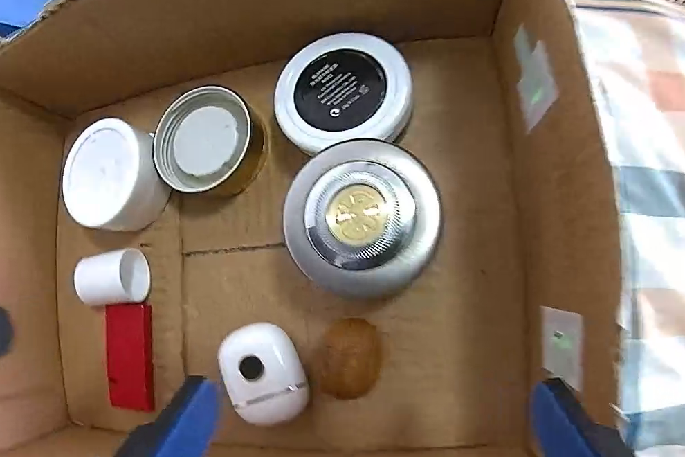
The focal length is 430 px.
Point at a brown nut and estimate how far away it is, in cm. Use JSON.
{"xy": [350, 357], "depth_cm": 20.5}
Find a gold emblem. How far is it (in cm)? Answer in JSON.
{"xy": [361, 217], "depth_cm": 17.4}
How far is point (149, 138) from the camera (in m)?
0.227
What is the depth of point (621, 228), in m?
0.113
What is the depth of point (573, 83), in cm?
13.1
